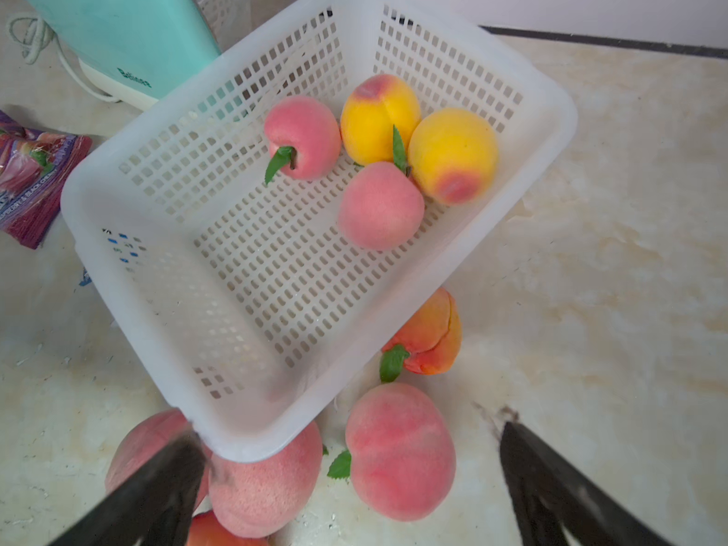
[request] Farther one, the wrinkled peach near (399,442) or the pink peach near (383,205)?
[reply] The more distant is the pink peach.
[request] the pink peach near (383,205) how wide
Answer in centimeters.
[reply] About 7.4 cm across.
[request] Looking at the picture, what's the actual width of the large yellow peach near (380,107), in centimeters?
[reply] About 7.0 cm across.
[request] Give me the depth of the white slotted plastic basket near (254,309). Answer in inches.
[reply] 12.2 in, roughly.
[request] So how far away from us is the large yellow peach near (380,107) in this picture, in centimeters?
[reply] It's about 28.9 cm away.
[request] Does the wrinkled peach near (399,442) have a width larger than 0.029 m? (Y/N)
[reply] Y
